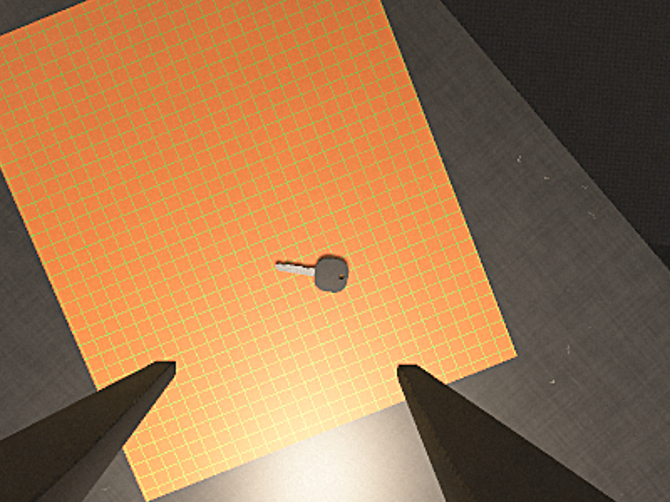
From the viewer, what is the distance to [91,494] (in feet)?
1.334

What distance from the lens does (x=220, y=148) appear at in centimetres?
36.8

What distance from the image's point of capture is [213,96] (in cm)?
36.1

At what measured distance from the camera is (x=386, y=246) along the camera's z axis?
386 mm

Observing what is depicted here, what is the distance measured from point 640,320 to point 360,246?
22.8 centimetres

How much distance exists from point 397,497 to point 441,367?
0.112 metres

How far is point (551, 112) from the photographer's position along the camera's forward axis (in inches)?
50.53

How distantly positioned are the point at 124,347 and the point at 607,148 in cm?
131.4

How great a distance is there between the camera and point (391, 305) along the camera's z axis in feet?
1.293

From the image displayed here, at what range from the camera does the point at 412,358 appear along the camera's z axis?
40.2cm

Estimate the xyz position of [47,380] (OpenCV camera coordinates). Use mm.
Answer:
(-225, 100, 390)

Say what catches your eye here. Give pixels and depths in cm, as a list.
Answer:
- key [322,273]: 38.4 cm

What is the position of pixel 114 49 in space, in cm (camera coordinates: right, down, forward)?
(-16.6, -15.2, 35.2)

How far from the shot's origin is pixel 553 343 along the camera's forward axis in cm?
40.6
